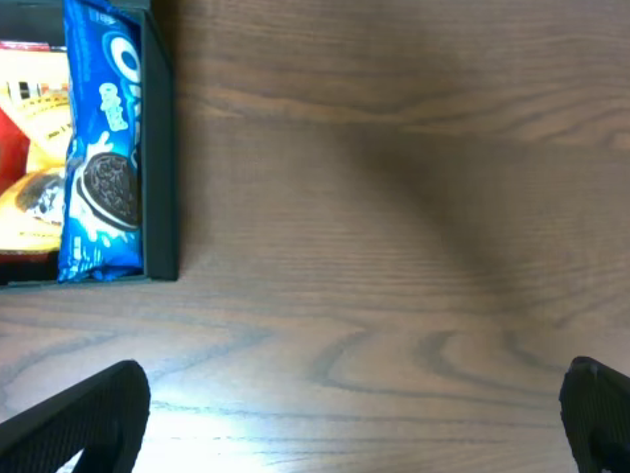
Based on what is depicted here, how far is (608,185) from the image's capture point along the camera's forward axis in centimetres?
40.3

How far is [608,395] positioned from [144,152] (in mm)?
273

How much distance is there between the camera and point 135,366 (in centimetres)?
9.6

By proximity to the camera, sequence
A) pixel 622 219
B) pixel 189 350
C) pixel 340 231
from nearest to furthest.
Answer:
pixel 189 350, pixel 340 231, pixel 622 219

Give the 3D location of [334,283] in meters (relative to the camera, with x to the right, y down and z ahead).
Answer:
(0.017, 0.040, 0.363)

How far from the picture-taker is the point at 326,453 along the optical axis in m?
0.345

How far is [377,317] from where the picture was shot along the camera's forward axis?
1.192ft

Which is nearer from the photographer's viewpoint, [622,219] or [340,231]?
[340,231]

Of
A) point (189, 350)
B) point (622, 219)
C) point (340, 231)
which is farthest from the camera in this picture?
point (622, 219)

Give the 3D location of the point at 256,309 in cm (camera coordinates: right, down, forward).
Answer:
(-4.6, 6.0, 35.4)

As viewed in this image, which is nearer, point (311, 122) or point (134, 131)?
point (134, 131)

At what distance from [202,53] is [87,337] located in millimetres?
249

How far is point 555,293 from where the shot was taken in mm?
382

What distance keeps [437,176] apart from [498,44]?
15.5cm

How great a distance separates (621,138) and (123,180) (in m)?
0.457

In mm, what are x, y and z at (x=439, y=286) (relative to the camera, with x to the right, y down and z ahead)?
(110, 44, 372)

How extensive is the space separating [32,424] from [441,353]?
341mm

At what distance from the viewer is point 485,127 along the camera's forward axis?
39.6cm

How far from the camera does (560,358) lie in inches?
14.76

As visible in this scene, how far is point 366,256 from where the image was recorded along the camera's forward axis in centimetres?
36.9

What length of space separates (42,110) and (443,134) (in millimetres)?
316

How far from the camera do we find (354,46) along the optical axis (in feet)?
1.288

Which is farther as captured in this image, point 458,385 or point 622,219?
point 622,219
